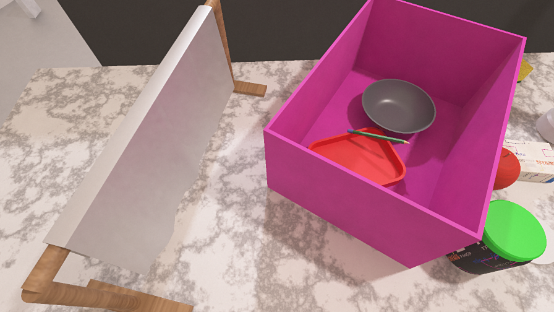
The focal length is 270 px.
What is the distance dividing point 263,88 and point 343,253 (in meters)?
0.374

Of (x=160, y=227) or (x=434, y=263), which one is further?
(x=434, y=263)

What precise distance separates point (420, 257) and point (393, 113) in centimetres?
30.5

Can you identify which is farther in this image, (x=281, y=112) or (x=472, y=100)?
(x=472, y=100)

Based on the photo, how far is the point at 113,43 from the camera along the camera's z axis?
2.804 ft

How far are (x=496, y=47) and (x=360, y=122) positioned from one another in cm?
25.5

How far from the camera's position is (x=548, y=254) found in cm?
42.0

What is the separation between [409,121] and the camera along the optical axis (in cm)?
55.5

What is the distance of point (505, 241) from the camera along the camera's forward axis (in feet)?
1.098

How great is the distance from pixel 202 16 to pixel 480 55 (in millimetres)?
487

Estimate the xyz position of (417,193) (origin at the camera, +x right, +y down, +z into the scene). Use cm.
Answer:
(24.8, 6.6, 47.6)

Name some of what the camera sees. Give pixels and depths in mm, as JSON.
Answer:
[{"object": "box", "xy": [533, 160], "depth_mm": 479}, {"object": "jar", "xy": [502, 241], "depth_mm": 335}, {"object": "bowl", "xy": [398, 106], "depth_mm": 575}, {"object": "pencil", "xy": [377, 136], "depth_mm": 489}]

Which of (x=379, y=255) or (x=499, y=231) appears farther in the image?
(x=379, y=255)

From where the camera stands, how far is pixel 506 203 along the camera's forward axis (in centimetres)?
36.0

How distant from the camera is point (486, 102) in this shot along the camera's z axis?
0.447 m

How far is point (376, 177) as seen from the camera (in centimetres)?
48.8

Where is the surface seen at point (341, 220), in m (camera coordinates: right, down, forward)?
(0.100, 0.099, 0.417)

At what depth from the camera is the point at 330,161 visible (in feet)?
1.038
